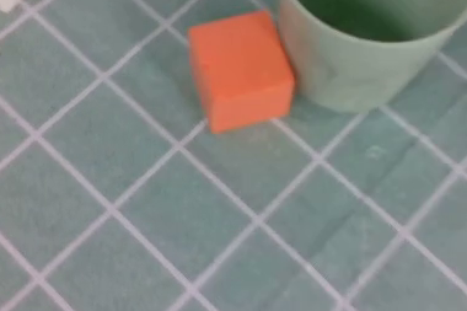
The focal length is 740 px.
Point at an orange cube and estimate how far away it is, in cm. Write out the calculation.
Position in the image: (242, 71)
Edges: (228, 18), (255, 122)
Span in the image = sqrt((255 - 228)^2 + (122 - 18)^2) = 107 px
Actual span: about 4.9 cm
Depth = focal length * actual span / span in the image = 740 * 4.9 / 107 = 33.9 cm
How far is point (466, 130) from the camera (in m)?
0.35
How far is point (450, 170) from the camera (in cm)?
34.1
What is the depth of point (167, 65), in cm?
35.3
